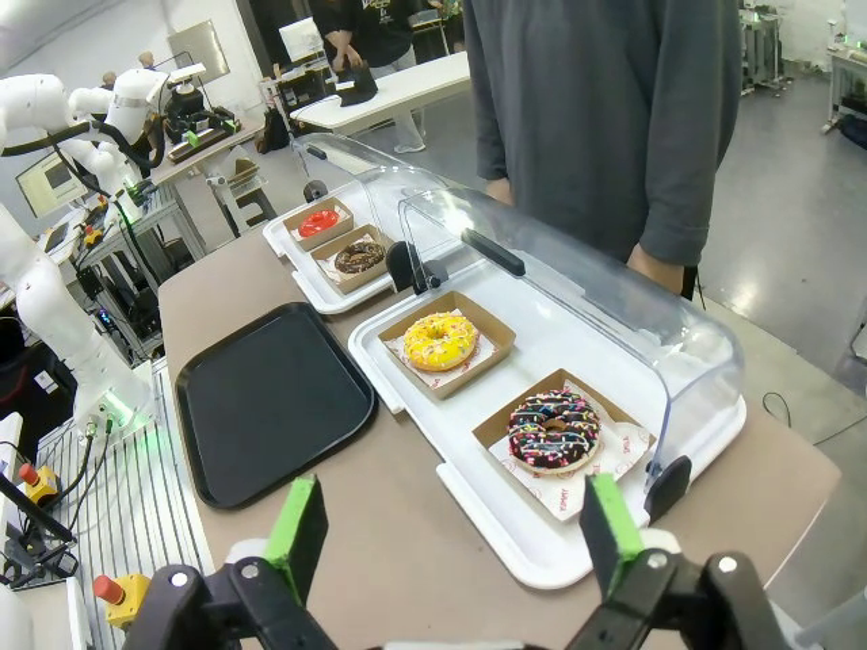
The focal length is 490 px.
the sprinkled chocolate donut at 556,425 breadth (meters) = 0.088
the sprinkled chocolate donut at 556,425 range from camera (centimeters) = 45.9
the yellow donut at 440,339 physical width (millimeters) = 89
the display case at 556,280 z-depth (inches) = 15.3
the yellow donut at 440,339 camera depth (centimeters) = 60.5
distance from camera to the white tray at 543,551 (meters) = 0.400
